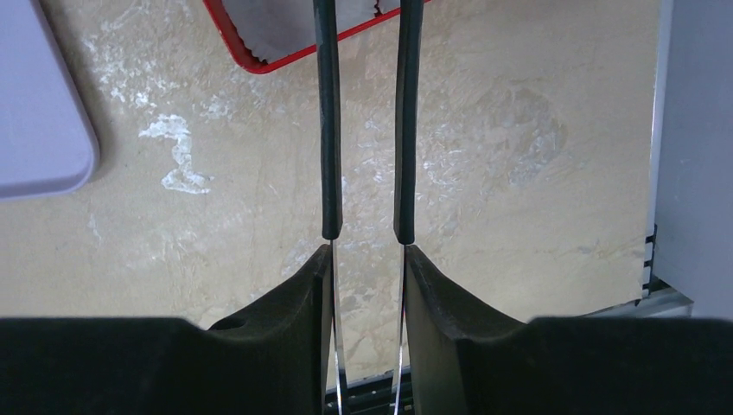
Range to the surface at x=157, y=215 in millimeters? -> 281 mm
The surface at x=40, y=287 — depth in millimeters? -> 297 mm
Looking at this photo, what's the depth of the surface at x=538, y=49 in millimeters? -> 257 mm
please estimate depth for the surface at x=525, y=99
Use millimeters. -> 272 mm
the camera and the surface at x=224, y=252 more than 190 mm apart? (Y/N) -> Y
